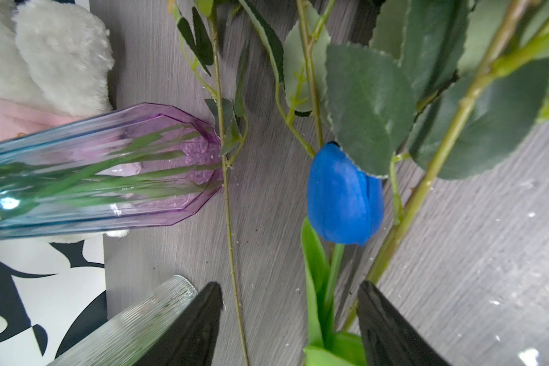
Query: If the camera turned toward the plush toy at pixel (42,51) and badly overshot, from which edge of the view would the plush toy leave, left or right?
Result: right
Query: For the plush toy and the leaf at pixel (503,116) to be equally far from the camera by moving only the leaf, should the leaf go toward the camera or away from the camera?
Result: away from the camera
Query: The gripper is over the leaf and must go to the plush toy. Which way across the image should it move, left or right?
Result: left
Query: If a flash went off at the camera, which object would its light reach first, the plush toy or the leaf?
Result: the leaf
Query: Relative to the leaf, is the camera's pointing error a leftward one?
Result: yes
